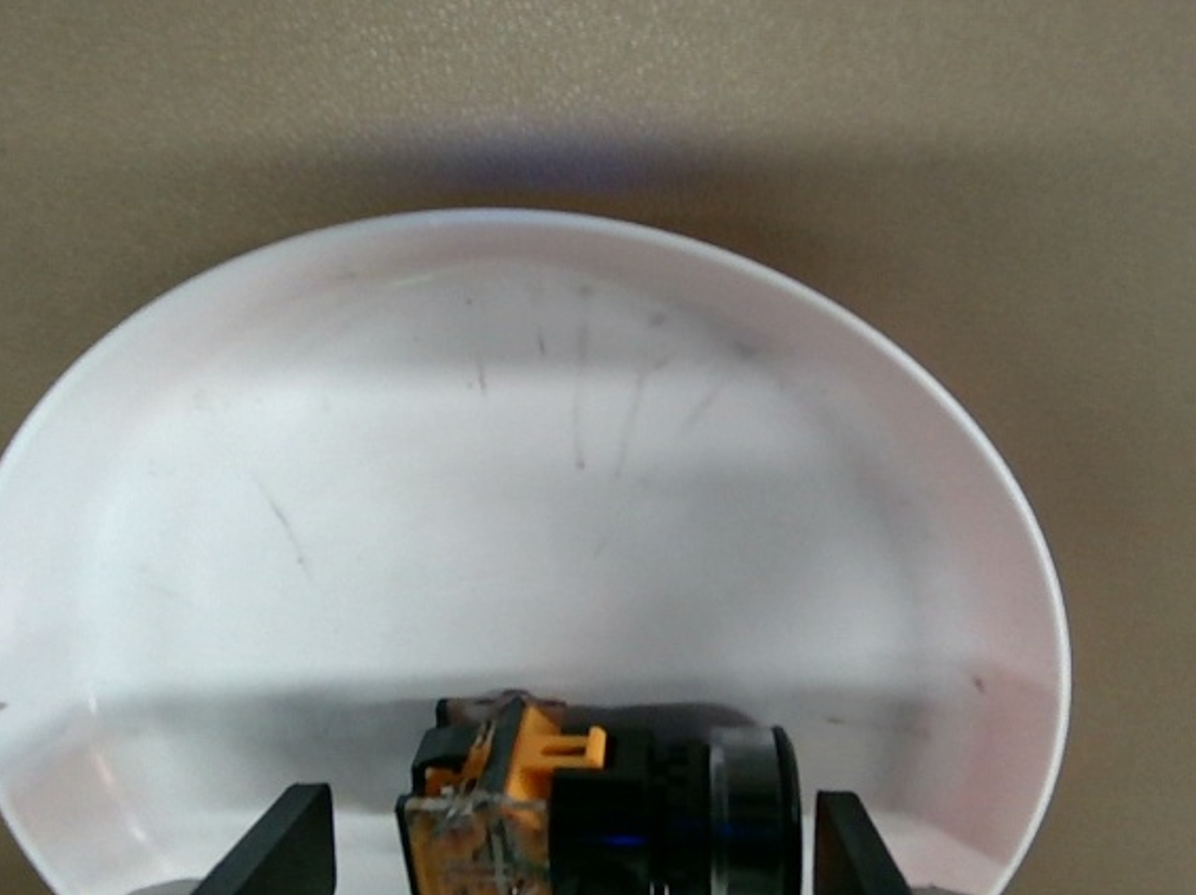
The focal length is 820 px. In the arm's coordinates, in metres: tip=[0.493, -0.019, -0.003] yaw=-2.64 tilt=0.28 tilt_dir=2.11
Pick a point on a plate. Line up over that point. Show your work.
Plate: at (407, 460)
Spot straight below the gripper: (582, 809)
Gap right in the image ≈ -0.026 m
Gap up in the image ≈ 0.073 m
Image right, in the arm's axes = (cos(yaw), sin(yaw)) = (cos(-2.64), sin(-2.64)) = (-0.877, -0.481)
Image up, in the arm's axes = (-sin(yaw), cos(yaw)) = (0.481, -0.877)
Move = gap right × image right + gap up × image up = -0.026 × (-0.877, -0.481) + 0.073 × (0.481, -0.877) = (0.058, -0.052) m
New position = tip + move = (0.493, -0.019) + (0.058, -0.052) = (0.551, -0.071) m
Distance to move = √(0.058² + (-0.052)²) = 0.078 m
Lined up already (within 0.02 m)? 0.078 ≥ 0.02, so no
